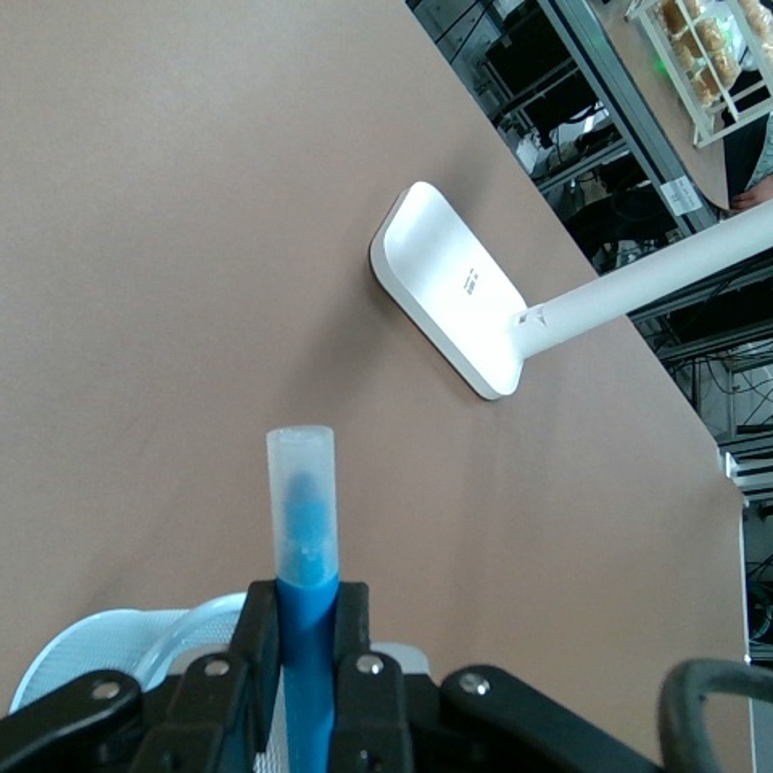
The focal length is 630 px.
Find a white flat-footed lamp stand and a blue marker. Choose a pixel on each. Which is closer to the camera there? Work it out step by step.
White flat-footed lamp stand: pixel (429, 258), depth ≈ 47.1 cm
Blue marker: pixel (303, 495), depth ≈ 14.1 cm
Comparison: 14.1 < 47.1
Closer: blue marker
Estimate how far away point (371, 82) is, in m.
0.515
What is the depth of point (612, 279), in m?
0.444
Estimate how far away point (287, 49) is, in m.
0.453
